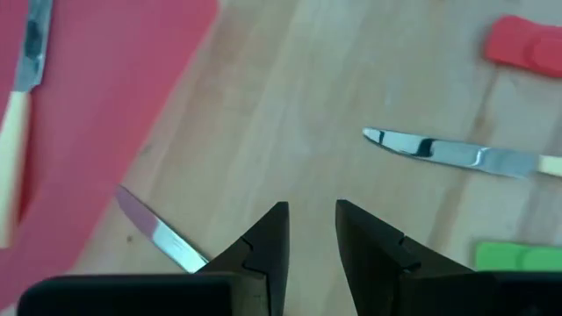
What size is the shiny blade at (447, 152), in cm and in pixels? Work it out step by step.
True size ≈ 10.4 cm
Edges: (372, 140), (536, 167)
Size in the image = √((536 - 372)² + (167 - 140)²) = 166 px
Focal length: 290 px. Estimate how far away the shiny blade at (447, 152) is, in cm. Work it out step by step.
Depth = focal length · true size / size in the image = 290 · 10.4 / 166 = 18.2 cm
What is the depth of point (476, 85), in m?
0.187
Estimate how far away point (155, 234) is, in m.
0.195
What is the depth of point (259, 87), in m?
0.198
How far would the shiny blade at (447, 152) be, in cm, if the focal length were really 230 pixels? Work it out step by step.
Depth = focal length · true size / size in the image = 230 · 10.4 / 166 = 14.4 cm
